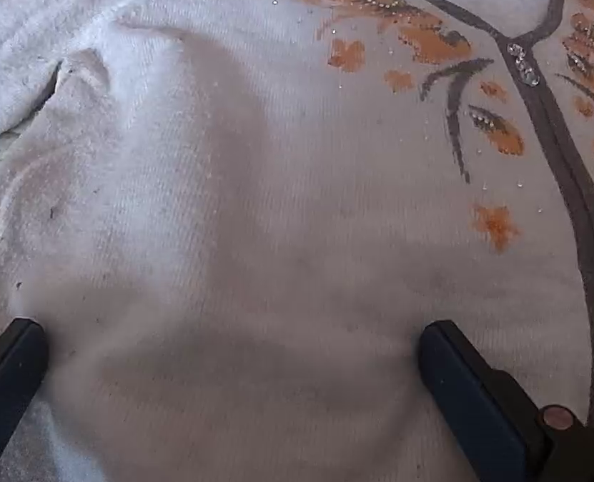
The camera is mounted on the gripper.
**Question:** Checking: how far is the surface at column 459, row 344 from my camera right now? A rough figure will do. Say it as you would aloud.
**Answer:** ten centimetres

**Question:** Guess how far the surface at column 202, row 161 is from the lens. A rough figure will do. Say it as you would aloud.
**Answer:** fourteen centimetres

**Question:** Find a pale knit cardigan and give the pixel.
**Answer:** column 240, row 181

